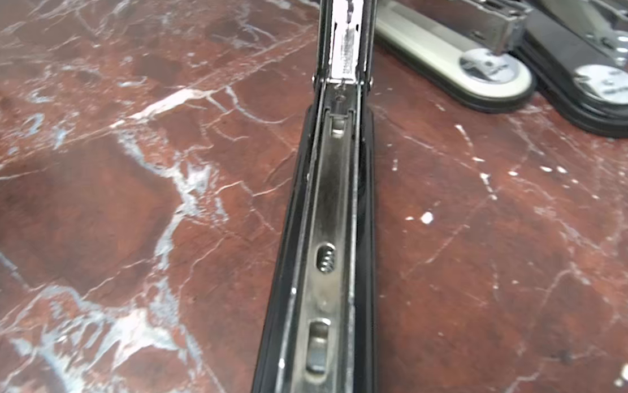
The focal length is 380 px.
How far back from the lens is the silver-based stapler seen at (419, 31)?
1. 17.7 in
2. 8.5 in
2
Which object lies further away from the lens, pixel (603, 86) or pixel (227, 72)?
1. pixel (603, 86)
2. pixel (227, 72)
2
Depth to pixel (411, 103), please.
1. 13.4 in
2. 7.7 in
2
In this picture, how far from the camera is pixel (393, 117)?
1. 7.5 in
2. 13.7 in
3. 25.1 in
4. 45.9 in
1
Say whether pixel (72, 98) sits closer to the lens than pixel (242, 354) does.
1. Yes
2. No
2
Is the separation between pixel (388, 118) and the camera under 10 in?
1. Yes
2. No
1
